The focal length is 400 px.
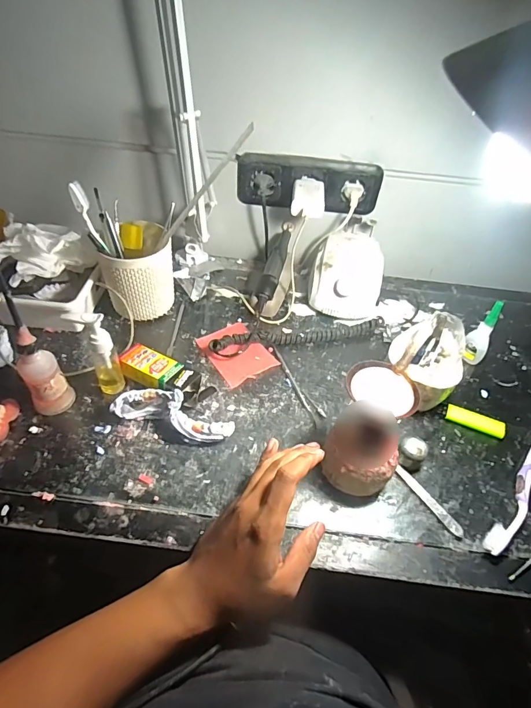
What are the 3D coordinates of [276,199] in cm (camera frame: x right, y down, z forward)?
(1.8, -24.6, 64.1)

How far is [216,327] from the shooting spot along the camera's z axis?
1.910 ft

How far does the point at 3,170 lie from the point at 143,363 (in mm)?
452

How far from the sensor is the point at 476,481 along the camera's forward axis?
1.460 ft

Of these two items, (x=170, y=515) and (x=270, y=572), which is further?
(x=170, y=515)

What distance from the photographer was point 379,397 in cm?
39.1

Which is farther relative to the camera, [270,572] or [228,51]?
[228,51]

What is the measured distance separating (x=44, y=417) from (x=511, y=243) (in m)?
0.76

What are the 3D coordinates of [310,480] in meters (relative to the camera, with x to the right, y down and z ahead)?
(0.048, 0.135, 0.429)

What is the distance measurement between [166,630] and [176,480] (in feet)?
0.44

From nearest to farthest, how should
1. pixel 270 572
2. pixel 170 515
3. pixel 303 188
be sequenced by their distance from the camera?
pixel 270 572 < pixel 170 515 < pixel 303 188

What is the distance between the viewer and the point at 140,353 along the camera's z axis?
0.50 metres

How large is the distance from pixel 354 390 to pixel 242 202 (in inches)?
16.00

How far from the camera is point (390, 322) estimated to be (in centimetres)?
60.1

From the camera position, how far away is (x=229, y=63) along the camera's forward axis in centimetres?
49.4

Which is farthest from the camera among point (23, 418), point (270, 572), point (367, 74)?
point (367, 74)

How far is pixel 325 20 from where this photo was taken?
0.48 meters

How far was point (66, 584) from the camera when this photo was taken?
0.46 metres

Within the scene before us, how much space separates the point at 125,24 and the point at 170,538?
1.996ft

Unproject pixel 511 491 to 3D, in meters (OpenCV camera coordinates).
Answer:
(0.267, 0.150, 0.438)

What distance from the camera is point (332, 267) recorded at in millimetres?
592

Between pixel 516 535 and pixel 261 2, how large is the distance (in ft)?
2.12
